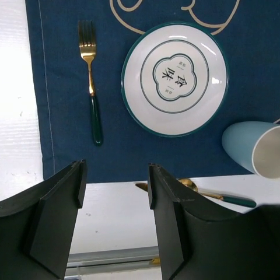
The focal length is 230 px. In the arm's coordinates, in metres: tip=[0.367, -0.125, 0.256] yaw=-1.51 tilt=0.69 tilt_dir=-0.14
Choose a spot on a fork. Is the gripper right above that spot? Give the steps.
Fork: pixel (91, 87)
Where the gripper would land: (99, 123)
Gap right in the picture ≈ -0.012 m
Gap up in the picture ≈ 0.058 m
Picture right, in the arm's axes = (cos(yaw), sin(yaw)) = (cos(-1.51), sin(-1.51)) = (0.061, -0.998)
Picture up, in the arm's axes = (-sin(yaw), cos(yaw)) = (0.998, 0.061)
Move = gap right × picture right + gap up × picture up = -0.012 × (0.061, -0.998) + 0.058 × (0.998, 0.061) = (0.057, 0.016) m
Goal = tip + move = (0.367, -0.125) + (0.057, 0.016) = (0.424, -0.109) m
Distance to move = √(0.057² + 0.016²) = 0.059 m
Lined up (within 0.02 m)? 0.059 ≥ 0.02, so no
